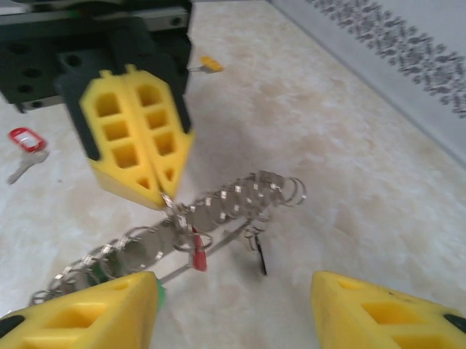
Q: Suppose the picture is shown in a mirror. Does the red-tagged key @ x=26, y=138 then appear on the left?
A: no
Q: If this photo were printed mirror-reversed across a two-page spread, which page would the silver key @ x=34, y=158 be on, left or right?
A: right
